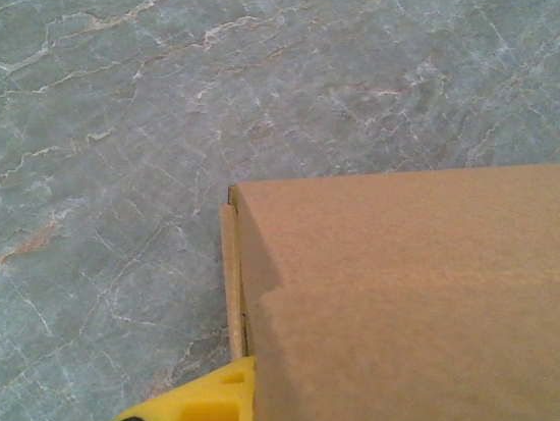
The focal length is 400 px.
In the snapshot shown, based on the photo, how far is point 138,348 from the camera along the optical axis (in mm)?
194

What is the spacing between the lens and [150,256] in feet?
0.679

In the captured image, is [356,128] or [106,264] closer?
[106,264]

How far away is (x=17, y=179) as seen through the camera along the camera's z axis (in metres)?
0.205

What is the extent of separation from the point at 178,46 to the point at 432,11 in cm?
17.9

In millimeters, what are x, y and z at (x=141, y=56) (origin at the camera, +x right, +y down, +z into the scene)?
(-83, -92, 237)

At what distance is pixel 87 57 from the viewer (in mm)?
231

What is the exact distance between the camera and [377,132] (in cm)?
25.3

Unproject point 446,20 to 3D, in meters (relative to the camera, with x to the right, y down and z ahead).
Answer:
(0.117, -0.133, 0.288)

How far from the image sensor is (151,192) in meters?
0.216

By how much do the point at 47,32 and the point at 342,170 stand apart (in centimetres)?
19.3

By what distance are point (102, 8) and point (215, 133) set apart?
10.6cm

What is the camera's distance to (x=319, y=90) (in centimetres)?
25.3

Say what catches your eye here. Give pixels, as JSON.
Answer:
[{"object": "box wall", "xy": [420, 311]}]

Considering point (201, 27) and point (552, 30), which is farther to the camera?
point (552, 30)

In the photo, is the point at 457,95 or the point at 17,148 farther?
the point at 457,95

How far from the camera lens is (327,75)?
0.257 meters

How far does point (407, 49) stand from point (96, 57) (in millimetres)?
200
